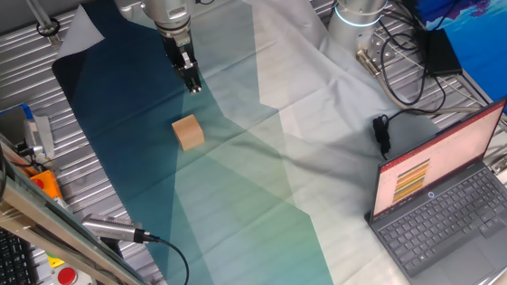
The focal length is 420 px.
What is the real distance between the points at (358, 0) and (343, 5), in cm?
5.0
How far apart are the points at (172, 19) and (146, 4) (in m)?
0.050
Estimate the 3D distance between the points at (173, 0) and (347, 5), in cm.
51.2
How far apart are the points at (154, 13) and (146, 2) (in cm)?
2.4
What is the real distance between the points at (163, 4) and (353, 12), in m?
0.537
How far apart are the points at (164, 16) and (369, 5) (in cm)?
53.7
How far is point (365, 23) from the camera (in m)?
1.075
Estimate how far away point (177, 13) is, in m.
0.729
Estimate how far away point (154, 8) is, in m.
0.713
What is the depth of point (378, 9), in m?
1.044
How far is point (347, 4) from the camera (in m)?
1.040
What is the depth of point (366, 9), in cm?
102.8
